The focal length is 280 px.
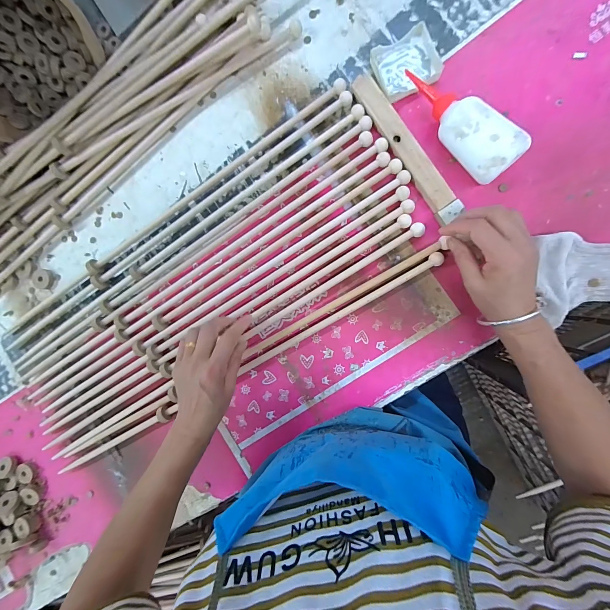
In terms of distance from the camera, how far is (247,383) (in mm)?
439

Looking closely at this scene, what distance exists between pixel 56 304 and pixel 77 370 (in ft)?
0.405

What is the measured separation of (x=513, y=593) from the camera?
17.8 cm

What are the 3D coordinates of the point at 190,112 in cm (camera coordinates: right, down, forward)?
(-18.1, -30.3, 44.1)

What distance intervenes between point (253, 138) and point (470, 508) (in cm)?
51.6

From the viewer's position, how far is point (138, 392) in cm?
46.4

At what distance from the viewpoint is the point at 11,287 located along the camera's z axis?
1.644 ft

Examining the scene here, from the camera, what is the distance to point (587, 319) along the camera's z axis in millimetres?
735

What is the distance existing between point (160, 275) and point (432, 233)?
1.373 feet

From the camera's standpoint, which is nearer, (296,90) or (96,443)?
(296,90)

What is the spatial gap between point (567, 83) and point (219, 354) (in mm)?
557

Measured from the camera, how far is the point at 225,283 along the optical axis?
440mm

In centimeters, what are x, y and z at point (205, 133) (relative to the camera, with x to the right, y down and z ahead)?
(-15.7, -27.1, 44.2)

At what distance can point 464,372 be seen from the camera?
3.201 feet

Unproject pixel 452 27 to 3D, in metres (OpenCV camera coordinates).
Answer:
(0.199, -0.374, 0.377)

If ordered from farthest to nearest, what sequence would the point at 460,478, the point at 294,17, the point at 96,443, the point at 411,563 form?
1. the point at 96,443
2. the point at 294,17
3. the point at 460,478
4. the point at 411,563

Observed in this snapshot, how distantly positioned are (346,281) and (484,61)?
1.131 ft

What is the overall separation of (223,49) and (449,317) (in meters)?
0.506

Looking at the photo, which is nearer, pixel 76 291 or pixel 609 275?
pixel 609 275

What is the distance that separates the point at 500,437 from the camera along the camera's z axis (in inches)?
37.53

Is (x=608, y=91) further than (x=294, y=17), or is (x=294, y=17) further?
(x=294, y=17)

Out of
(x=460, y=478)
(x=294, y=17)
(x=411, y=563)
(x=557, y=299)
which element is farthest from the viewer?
(x=294, y=17)

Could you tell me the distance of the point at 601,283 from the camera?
346 millimetres
